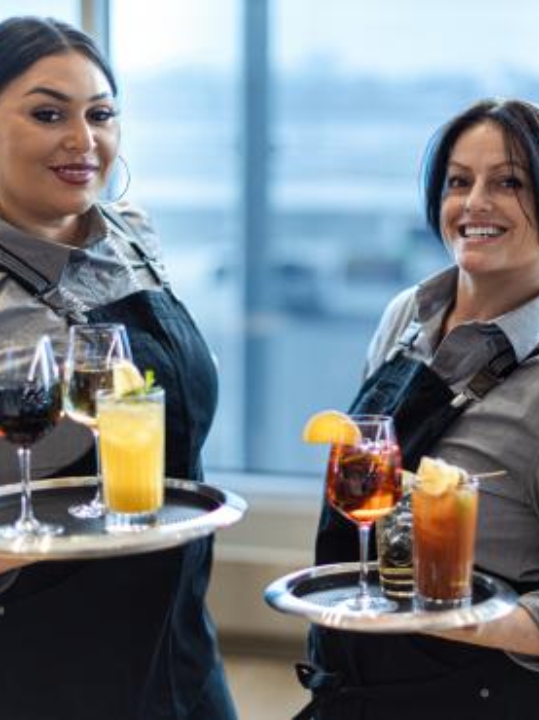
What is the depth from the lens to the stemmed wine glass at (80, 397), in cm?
180.4
